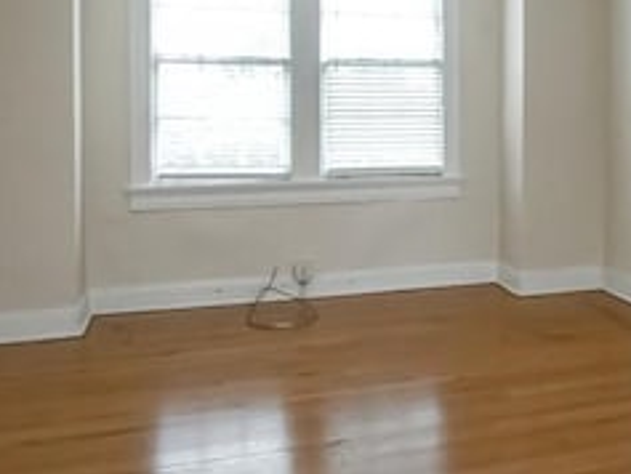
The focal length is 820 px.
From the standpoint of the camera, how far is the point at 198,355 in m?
4.50

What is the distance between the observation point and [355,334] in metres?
4.71

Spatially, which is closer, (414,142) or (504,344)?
(504,344)

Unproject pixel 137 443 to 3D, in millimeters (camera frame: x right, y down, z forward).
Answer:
(-625, 745, 3446)

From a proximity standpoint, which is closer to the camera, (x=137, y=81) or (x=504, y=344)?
(x=504, y=344)

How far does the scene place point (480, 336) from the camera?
14.8ft

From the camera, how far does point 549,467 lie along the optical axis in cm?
291

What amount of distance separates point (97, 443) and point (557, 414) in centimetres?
177

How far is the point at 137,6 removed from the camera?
16.8 ft

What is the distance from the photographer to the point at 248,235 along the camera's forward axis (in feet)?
17.9

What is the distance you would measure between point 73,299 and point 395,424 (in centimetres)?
225

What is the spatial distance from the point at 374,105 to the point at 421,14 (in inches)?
27.6

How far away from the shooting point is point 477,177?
5.60 metres

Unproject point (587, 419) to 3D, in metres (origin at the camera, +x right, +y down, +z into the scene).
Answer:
(1.09, 0.73, 3.30)

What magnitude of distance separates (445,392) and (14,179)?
256 cm

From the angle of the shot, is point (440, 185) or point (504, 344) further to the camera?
point (440, 185)

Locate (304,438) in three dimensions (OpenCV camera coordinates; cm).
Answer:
(-1, 75, 336)

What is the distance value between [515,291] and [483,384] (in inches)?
67.8

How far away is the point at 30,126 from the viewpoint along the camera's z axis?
472cm

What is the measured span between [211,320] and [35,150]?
135cm

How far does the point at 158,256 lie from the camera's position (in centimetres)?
542
